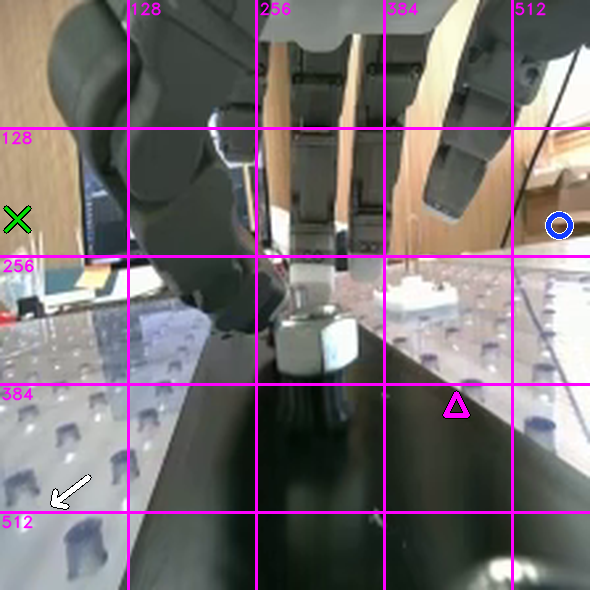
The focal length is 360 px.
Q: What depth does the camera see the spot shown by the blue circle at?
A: 2.65 m.
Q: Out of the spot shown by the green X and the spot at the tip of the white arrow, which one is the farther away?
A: The spot shown by the green X.
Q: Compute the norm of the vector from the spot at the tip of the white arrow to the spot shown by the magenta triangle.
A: 0.09 m.
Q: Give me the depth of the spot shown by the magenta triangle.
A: 0.08 m.
